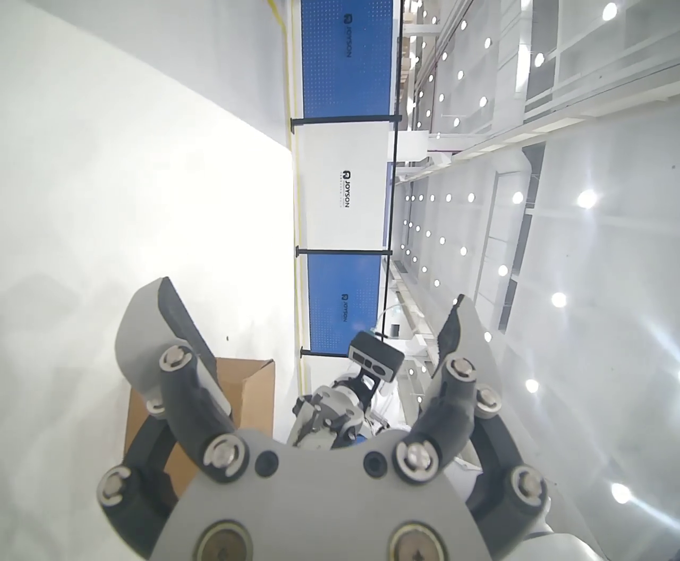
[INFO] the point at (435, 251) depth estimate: 7.0 m.
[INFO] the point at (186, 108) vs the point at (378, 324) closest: The point at (186, 108).
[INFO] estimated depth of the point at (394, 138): 2.6 m.
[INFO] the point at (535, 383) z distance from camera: 4.5 m.
